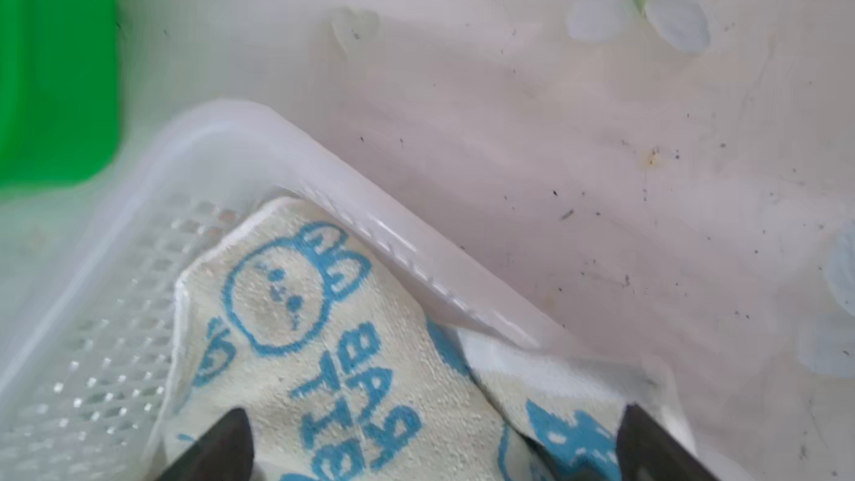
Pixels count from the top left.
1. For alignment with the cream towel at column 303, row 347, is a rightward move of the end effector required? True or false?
false
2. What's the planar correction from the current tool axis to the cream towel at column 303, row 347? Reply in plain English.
To center the cream towel at column 303, row 347 on the tool axis, the gripper moves 5.8 centimeters left and 5.4 centimeters down.
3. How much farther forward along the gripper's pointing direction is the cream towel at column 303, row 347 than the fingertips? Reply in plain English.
The approach-axis offset between the TCP and the cream towel at column 303, row 347 is 7.7 centimeters.
